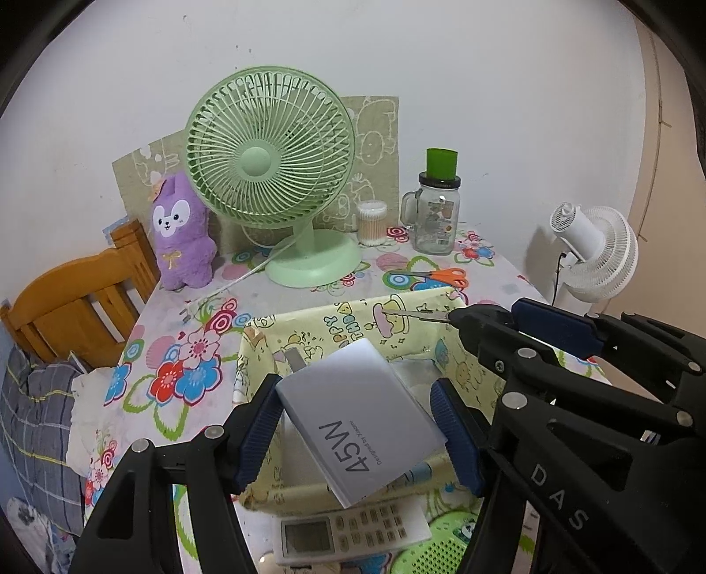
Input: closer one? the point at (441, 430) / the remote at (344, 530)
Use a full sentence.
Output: Depth-wise, of the point at (441, 430) and the remote at (344, 530), the nearer is the point at (441, 430).
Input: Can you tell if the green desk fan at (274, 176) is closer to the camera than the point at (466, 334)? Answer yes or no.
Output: no
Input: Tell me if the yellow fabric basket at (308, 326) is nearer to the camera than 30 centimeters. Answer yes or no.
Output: yes
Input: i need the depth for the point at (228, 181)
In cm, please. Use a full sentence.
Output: Along the camera's viewing axis, the point at (228, 181) is 26.7 centimeters out.
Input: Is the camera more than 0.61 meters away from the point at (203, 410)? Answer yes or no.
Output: no
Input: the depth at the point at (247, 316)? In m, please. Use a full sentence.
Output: Along the camera's viewing axis, the point at (247, 316) is 0.376 meters out.
